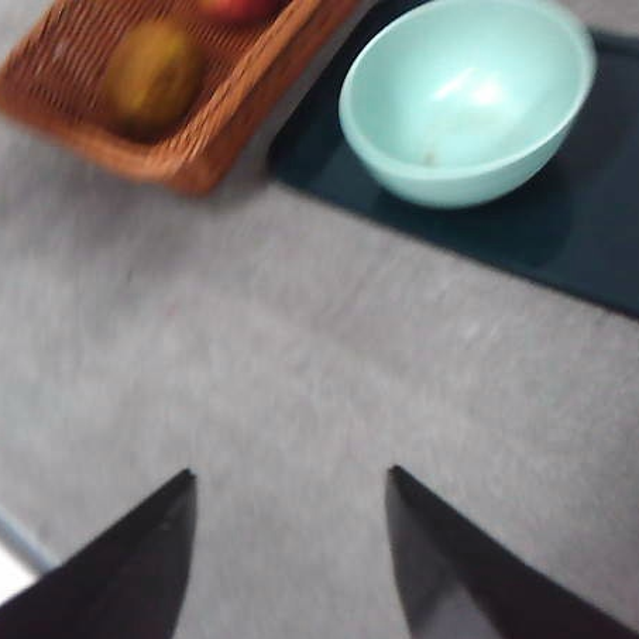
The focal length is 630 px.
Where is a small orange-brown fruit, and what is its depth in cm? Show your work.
Pixel: (151, 74)
Opposite edges: (115, 125), (189, 32)
Size in the image = √((189 - 115)² + (125 - 32)²) = 119 px
True size ≈ 8.0 cm
Depth = focal length · true size / size in the image = 630 · 8.0 / 119 = 42.4 cm
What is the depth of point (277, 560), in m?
0.30
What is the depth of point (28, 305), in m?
0.42
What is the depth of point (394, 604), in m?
0.28
